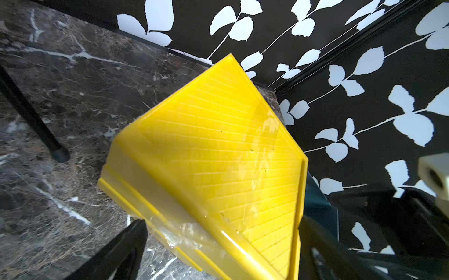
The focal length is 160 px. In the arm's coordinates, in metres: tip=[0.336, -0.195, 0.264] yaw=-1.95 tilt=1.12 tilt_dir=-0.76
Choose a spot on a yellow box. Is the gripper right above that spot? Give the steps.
Yellow box: pixel (204, 169)
Spot straight below the gripper: (194, 225)
Offset right in the image ≈ 0.001 m
Offset up in the image ≈ 0.038 m
Image right, in the arm's axes = (cos(yaw), sin(yaw)) = (cos(-1.95), sin(-1.95)) = (-0.370, -0.929)
Image up, in the arm's axes = (-sin(yaw), cos(yaw)) = (0.929, -0.370)
Move = offset right × image right + offset up × image up = 0.001 × (-0.370, -0.929) + 0.038 × (0.929, -0.370) = (0.035, -0.015) m
Goal = tip + move = (0.336, -0.195) + (0.035, -0.015) = (0.371, -0.210) m
Distance to move = √(0.035² + (-0.015)²) = 0.038 m
Lined up (within 0.02 m)? 0.038 ≥ 0.02, so no
